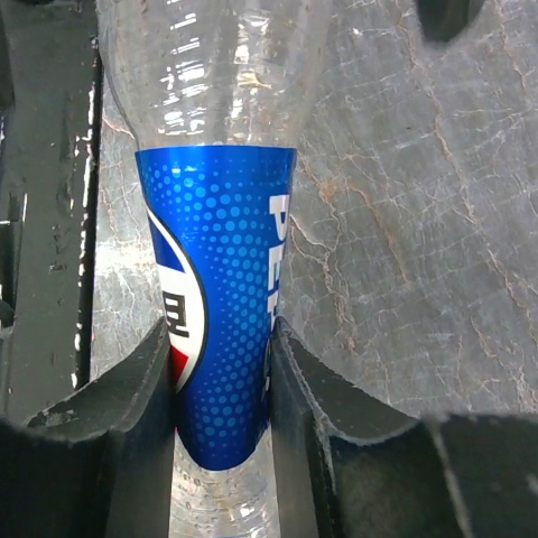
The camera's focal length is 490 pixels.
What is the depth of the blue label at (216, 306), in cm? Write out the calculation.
True size ≈ 7.5 cm
Edges: (216, 146), (216, 469)
Size in pixels = 469 − 146 = 323 px
Depth = focal length × true size ÷ size in pixels = 490 × 7.5 ÷ 323 = 11.4 cm
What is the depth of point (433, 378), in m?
0.247
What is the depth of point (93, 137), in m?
0.298
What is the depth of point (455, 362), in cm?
24.7
